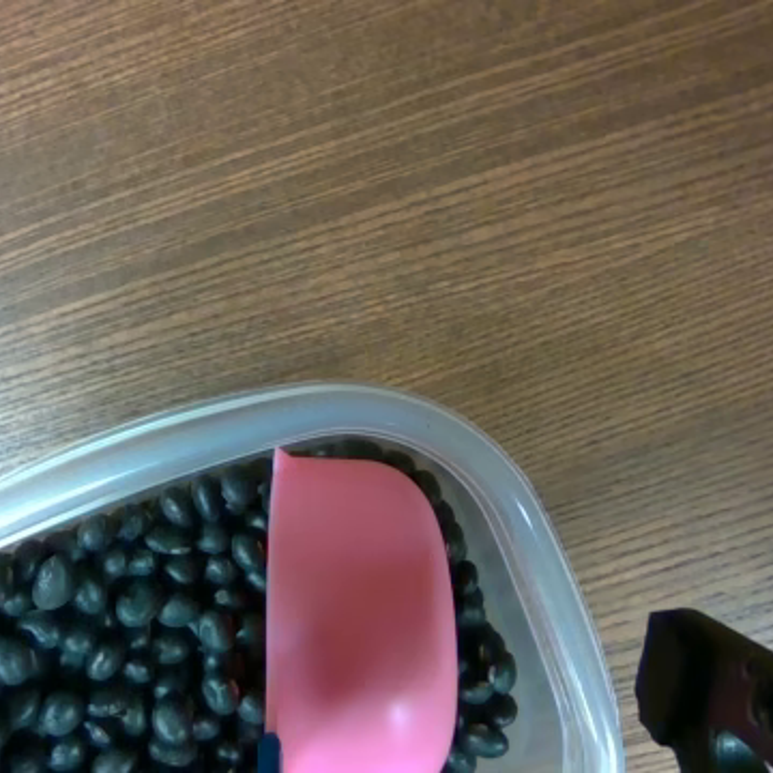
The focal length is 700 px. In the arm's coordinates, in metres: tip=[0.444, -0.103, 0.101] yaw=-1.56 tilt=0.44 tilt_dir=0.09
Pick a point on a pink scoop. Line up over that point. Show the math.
Pink scoop: pixel (346, 557)
Where the gripper would land: (330, 578)
Gap right in the picture: about 0.003 m
Gap up in the picture: about 0.003 m
Picture right, in the arm's axes = (cos(yaw), sin(yaw)) = (cos(-1.56), sin(-1.56)) = (0.011, -1.000)
Picture up, in the arm's axes = (-sin(yaw), cos(yaw)) = (1.000, 0.011)
Move = gap right * picture right + gap up * picture up = 0.003 * (0.011, -1.000) + 0.003 * (1.000, 0.011) = (0.003, -0.003) m
Goal = tip + move = (0.444, -0.103) + (0.003, -0.003) = (0.447, -0.106) m
Distance to move = sqrt(0.003^2 + (-0.003)^2) = 0.004 m
Already lined up (within 0.02 m)? 0.004 < 0.02, so yes
